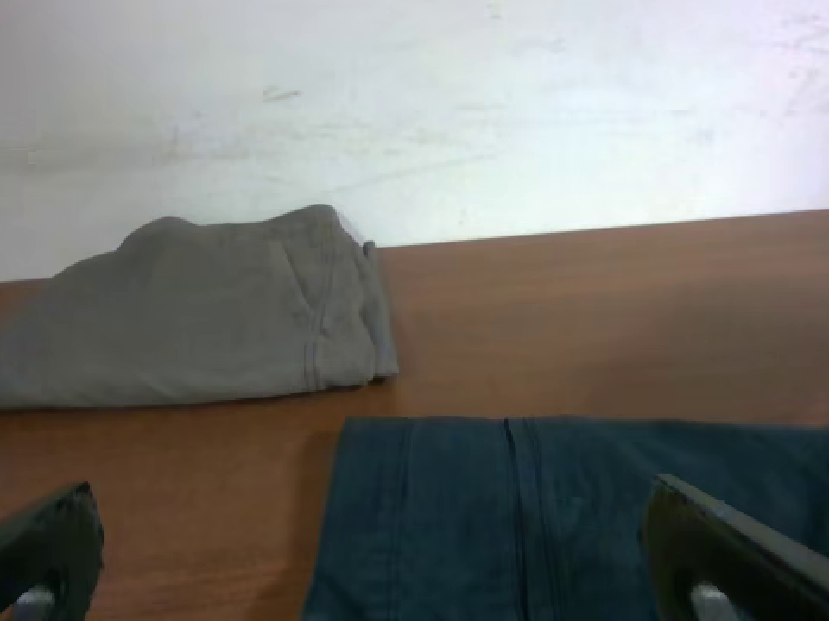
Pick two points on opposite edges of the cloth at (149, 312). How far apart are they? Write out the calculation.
Real size ~ 31.1 cm
Endpoints: (1, 324), (385, 294)
Size in the image = sqrt((385 - 1)**2 + (324 - 294)**2) = 385 px
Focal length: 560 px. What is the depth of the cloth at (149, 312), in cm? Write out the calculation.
Distance = focal length * real size / size in the image = 560 * 31.1 / 385 = 45.2 cm
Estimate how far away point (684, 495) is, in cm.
8.3
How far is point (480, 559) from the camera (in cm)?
26.2
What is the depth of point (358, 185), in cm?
60.0
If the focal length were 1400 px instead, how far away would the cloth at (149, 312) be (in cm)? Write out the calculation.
Distance = focal length * real size / size in the image = 1400 * 31.1 / 385 = 113.1 cm
